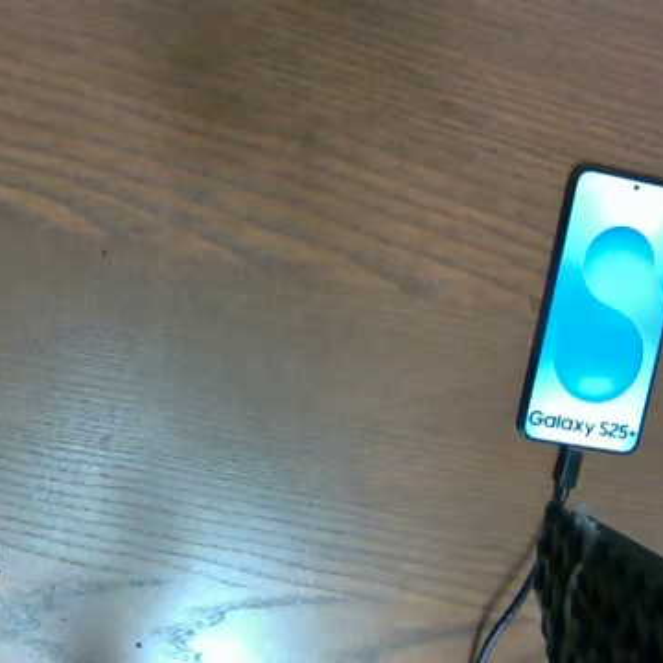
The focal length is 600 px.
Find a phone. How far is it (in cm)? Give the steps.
Location: (619, 247)
Edge pixels: (577, 444), (635, 174)
Apparent size = √((635 − 577)² + (444 − 174)²) = 276 px
Real size ≈ 15.7 cm
Depth = focal length × real size / apparent size = 600 × 15.7 / 276 = 34.1 cm
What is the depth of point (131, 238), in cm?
31.3
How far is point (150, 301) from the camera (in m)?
0.32
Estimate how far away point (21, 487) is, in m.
0.32
